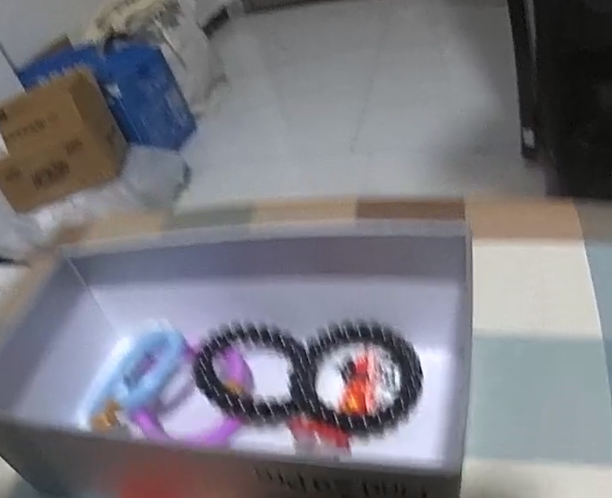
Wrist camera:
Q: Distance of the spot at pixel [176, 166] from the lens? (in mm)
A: ~1253 millimetres
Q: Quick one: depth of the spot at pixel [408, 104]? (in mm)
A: ~1387 millimetres
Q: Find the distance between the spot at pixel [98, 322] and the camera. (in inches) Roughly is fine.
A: ~10 inches
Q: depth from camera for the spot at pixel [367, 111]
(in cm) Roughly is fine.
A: ~140 centimetres
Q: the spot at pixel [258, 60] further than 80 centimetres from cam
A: yes
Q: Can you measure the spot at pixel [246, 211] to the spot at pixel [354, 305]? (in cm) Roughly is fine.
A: ~14 centimetres
